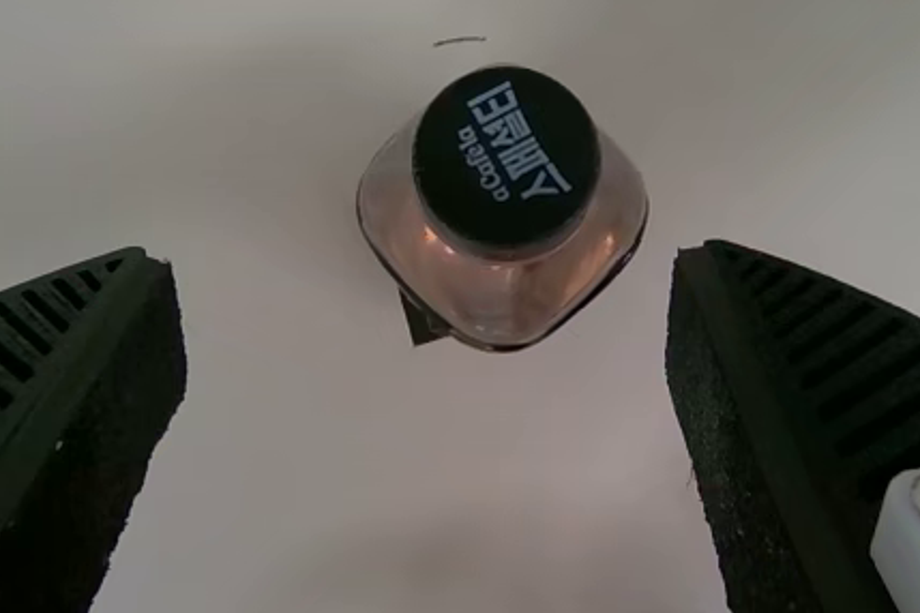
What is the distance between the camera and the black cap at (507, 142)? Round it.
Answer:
0.17 m.
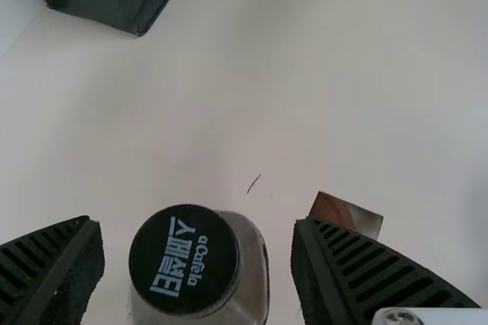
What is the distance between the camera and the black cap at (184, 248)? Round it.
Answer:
0.11 m.
